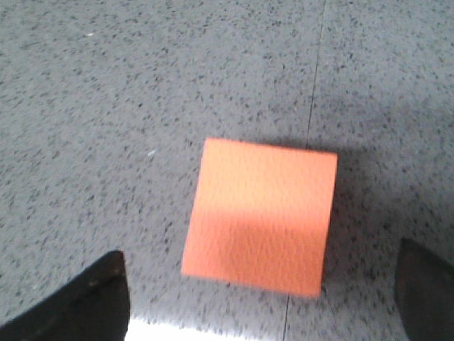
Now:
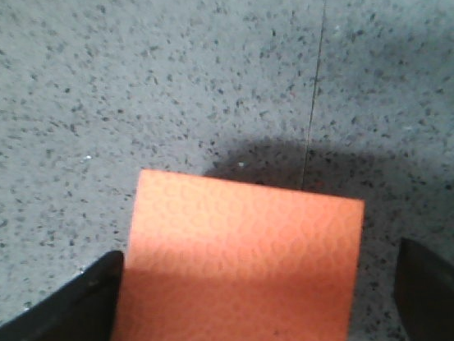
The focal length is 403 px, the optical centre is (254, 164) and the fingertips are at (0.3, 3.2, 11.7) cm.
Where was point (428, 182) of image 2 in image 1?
[389, 167]
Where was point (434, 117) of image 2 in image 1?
[393, 123]
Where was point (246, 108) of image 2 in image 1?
[264, 116]
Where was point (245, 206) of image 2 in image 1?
[268, 159]
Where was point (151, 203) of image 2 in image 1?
[212, 158]
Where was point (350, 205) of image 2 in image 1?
[329, 156]
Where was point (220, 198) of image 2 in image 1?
[253, 155]
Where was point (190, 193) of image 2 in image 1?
[235, 152]
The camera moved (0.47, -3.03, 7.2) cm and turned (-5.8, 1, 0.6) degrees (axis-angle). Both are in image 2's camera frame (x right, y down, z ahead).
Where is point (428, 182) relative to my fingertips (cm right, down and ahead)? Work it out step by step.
Same point in image 1: (389, 167)
Lens distortion: small
Without the rotation = (389, 167) rotated by (5.8, -1, -0.6) degrees = (382, 125)
Parallax in y = 125 - 182 = -57 px
Pixels from centre = 125 - 164 = -39 px
Depth = (focal length * move down - pixels from centre * move ahead) / parallax = (403 * (-3.03) - (-39) * 7.2) / (-57) = (-1221.09 - (-280.8)) / (-57) = -940.29 / (-57) = 16.5 cm
Right of the camera = (x - centre x) * depth / focal length = (428 - 254) * 16.5 / 403 = 7.1 cm
Down from the camera = (y - centre y) * depth / focal length = (182 - 164) * 16.5 / 403 = 0.7 cm
From the fingertips = (right, down, depth) - fingertips = (7.1, 0.7, 16.5) - (0.3, 3.2, 11.7) = (6.8, -2.5, 4.8) cm
Would the fingertips close on that exact spot? no
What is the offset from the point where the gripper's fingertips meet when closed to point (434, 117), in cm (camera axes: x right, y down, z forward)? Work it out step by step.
Same point in image 1: (393, 123)
Lens distortion: small
Without the rotation = (393, 123) rotated by (5.8, -1, -0.6) degrees = (387, 80)
Parallax in x = 387 - 434 = -47 px
Pixels from centre = 387 - 254 = 133 px
Depth = (focal length * move right - pixels from centre * move ahead) / parallax = (403 * 0.47 - 133 * 7.2) / (-47) = (189.41 - 957.6) / (-47) = -768.19 / (-47) = 16.3 cm
Right of the camera = (x - centre x) * depth / focal length = (434 - 254) * 16.3 / 403 = 7.3 cm
Down from the camera = (y - centre y) * depth / focal length = (117 - 164) * 16.3 / 403 = -1.9 cm
From the fingertips = (right, down, depth) - fingertips = (7.3, -1.9, 16.3) - (0.3, 3.2, 11.7) = (7.0, -5.1, 4.6) cm
Would the fingertips close on that exact spot? no
